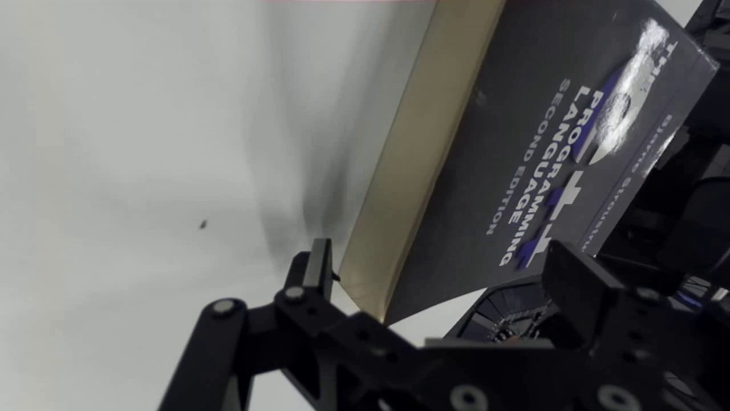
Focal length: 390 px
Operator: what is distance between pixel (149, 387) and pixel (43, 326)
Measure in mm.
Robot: 52 mm
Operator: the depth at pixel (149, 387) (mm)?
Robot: 152 mm
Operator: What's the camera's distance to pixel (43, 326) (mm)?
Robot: 116 mm
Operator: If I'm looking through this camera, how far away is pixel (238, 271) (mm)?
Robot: 147 mm
